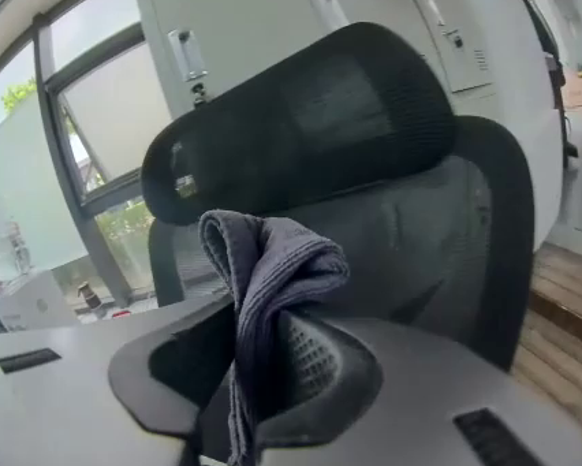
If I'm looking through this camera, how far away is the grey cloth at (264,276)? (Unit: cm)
Approximately 9 cm.
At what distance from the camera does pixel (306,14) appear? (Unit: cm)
Approximately 26 cm.
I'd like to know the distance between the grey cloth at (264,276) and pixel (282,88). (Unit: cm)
Approximately 21 cm.
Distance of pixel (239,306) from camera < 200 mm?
Yes.
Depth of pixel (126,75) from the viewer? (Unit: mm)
Approximately 752 mm.
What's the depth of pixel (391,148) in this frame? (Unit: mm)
Approximately 170 mm.
